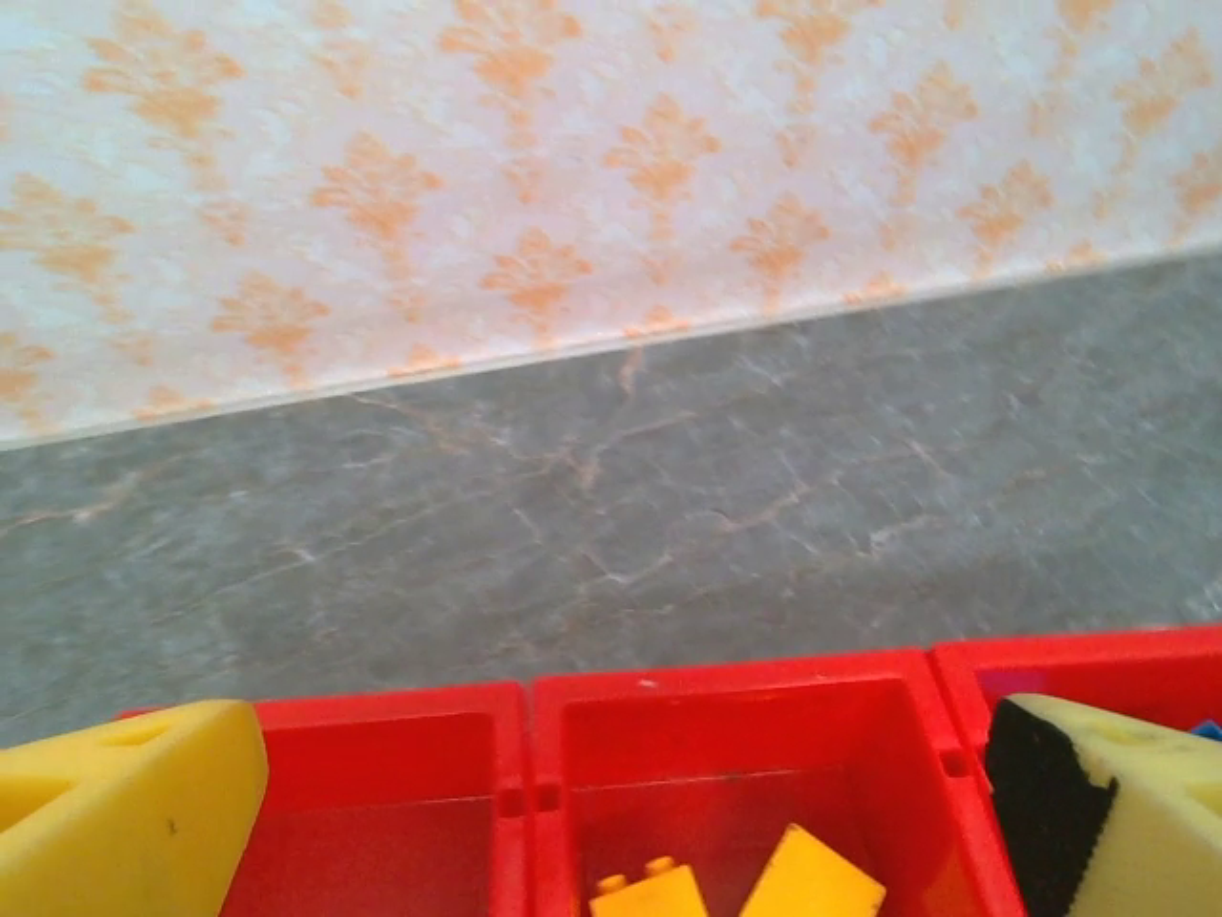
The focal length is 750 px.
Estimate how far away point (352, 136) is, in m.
0.34
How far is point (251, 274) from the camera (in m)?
0.38
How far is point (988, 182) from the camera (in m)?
0.43
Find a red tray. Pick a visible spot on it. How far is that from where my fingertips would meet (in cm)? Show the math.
Where the fingertips would meet: pixel (611, 738), depth ≈ 9.4 cm
Red tray: pixel (690, 765), depth ≈ 25.9 cm
Forward = object depth − fingertip depth = 25.9 − 9.4 = 16.5 cm
Right of the fingertips ≈ 2.9 cm
Down from the fingertips ≈ 7.1 cm
Total distance = √(forward² + right² + down²) = √(16.5² + 2.9² + 7.1²) = 18.2 cm
